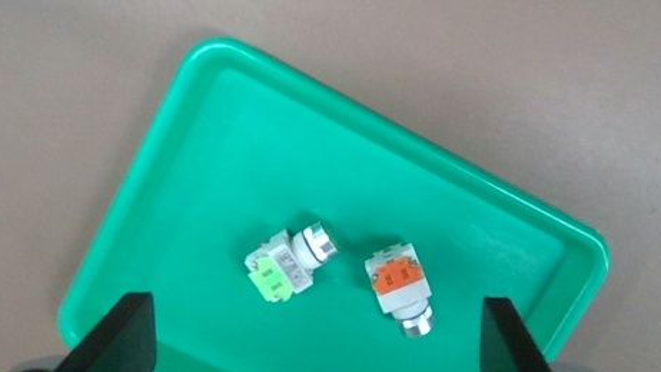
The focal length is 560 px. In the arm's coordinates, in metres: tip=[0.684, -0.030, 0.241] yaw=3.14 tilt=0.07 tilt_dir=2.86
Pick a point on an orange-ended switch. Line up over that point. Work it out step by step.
Orange-ended switch: pixel (399, 284)
Going straight down, the gripper lands at: (316, 171)
Error right in the image ≈ 0.055 m
Error up in the image ≈ -0.077 m
Image right, in the arm's axes = (cos(yaw), sin(yaw)) = (cos(3.14), sin(3.14)) = (-1.000, 0.002)
Image up, in the arm's axes = (-sin(yaw), cos(yaw)) = (-0.002, -1.000)
Move = error right × image right + error up × image up = 0.055 × (-1.000, 0.002) + (-0.077) × (-0.002, -1.000) = (-0.055, 0.077) m
New position = tip + move = (0.684, -0.030) + (-0.055, 0.077) = (0.629, 0.047) m
Distance to move = √((-0.055)² + 0.077²) = 0.095 m
Lined up before moving (within 0.02 m)? 0.095 ≥ 0.02, so no
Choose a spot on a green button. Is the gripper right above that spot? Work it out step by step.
Green button: pixel (285, 262)
Going straight down, the gripper lands at: (316, 171)
Error right in the image ≈ -0.024 m
Error up in the image ≈ -0.058 m
Image right, in the arm's axes = (cos(yaw), sin(yaw)) = (cos(3.14), sin(3.14)) = (-1.000, 0.002)
Image up, in the arm's axes = (-sin(yaw), cos(yaw)) = (-0.002, -1.000)
Move = error right × image right + error up × image up = -0.024 × (-1.000, 0.002) + (-0.058) × (-0.002, -1.000) = (0.024, 0.058) m
New position = tip + move = (0.684, -0.030) + (0.024, 0.058) = (0.708, 0.028) m
Distance to move = √(0.024² + 0.058²) = 0.063 m
Lined up (within 0.02 m)? 0.063 ≥ 0.02, so no
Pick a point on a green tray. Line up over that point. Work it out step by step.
Green tray: pixel (176, 186)
Going straight down, the gripper lands at: (316, 171)
Error right in the image ≈ -0.102 m
Error up in the image ≈ -0.008 m
Image right, in the arm's axes = (cos(yaw), sin(yaw)) = (cos(3.14), sin(3.14)) = (-1.000, 0.002)
Image up, in the arm's axes = (-sin(yaw), cos(yaw)) = (-0.002, -1.000)
Move = error right × image right + error up × image up = -0.102 × (-1.000, 0.002) + (-0.008) × (-0.002, -1.000) = (0.102, 0.008) m
New position = tip + move = (0.684, -0.030) + (0.102, 0.008) = (0.786, -0.022) m
Distance to move = √(0.102² + 0.008²) = 0.102 m
Lined up before moving (within 0.02 m)? 0.102 ≥ 0.02, so no
